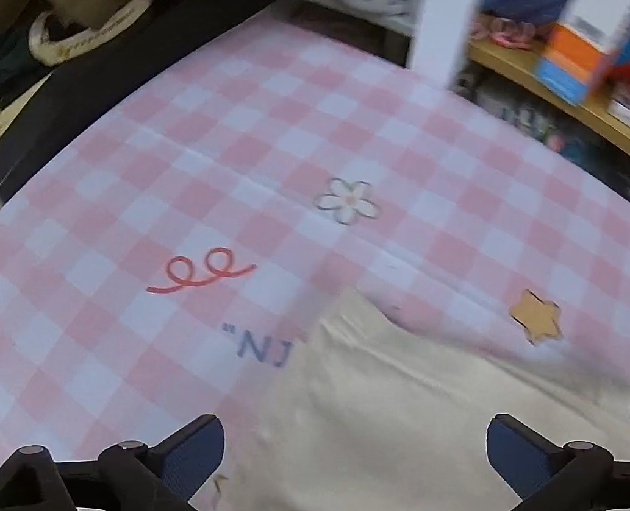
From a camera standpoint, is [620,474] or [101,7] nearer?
[620,474]

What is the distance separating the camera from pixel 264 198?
290 mm

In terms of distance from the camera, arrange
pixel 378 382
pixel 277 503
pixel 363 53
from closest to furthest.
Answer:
pixel 277 503, pixel 378 382, pixel 363 53

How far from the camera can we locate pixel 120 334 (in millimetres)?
239

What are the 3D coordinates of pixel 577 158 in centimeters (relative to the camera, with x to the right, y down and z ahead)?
(24.4, -10.0, 37.5)

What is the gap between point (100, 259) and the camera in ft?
0.87

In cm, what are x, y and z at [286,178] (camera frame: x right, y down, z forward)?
(-1.9, -5.1, 29.9)

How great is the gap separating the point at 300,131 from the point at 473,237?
0.470 feet

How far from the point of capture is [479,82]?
0.38m

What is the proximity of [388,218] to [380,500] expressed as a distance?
0.554 ft

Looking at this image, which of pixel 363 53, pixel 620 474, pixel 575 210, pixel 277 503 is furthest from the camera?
pixel 363 53

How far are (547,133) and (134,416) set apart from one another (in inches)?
15.91

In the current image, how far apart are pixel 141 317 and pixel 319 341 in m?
0.10

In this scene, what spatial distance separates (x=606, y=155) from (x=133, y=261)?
0.43 metres

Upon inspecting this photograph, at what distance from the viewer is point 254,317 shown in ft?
0.81

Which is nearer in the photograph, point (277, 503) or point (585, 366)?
point (277, 503)

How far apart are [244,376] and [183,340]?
0.04 m

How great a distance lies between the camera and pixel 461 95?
37.4cm

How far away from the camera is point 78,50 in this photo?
0.32 meters

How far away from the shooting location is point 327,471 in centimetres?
20.0

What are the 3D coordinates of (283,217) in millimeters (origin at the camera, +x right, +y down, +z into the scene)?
(-20, -24, 283)

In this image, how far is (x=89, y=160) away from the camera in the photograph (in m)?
0.31
